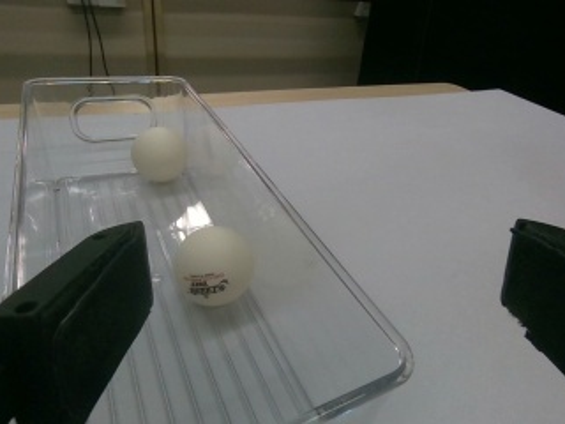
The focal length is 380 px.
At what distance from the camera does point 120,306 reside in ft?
0.246

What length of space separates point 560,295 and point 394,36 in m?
1.483

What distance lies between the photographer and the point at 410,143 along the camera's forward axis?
41.6 centimetres

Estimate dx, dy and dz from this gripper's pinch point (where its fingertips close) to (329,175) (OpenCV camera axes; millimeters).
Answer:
(30, -39, 226)

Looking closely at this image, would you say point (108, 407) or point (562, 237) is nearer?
point (562, 237)

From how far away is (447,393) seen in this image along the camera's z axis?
0.594 feet

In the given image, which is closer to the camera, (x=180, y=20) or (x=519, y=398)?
(x=519, y=398)

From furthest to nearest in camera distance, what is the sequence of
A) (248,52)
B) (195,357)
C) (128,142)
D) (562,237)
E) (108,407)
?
(248,52) > (128,142) > (195,357) > (108,407) > (562,237)

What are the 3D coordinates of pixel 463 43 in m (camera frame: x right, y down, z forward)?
(0.548, -0.511, 1.145)

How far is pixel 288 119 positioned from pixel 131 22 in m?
1.175

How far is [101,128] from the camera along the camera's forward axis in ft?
0.918

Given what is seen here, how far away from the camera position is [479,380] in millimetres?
188

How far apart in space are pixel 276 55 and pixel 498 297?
156.5 centimetres

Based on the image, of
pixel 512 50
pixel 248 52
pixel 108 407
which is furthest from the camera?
pixel 248 52

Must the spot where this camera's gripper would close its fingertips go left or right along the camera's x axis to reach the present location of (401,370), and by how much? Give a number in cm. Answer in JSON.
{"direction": "right", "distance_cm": 2.1}

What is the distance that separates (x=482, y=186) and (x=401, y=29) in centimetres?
117.2

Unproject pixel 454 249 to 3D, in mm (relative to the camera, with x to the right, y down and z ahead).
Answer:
(123, 27, 272)

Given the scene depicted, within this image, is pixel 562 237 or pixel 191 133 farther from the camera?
pixel 191 133

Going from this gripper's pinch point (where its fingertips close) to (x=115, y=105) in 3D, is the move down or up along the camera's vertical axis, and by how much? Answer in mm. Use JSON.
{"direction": "up", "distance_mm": 84}

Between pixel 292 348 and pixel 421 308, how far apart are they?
0.276 feet

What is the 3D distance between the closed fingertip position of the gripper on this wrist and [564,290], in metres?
0.060

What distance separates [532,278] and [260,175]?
4.89 inches

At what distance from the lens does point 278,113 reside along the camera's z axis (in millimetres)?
439

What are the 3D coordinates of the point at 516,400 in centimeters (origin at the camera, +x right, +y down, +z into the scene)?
(11.3, 9.1, 18.2)

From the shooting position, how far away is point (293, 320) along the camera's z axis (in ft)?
0.674

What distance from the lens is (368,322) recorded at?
0.400 feet

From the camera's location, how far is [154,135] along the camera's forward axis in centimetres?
28.0
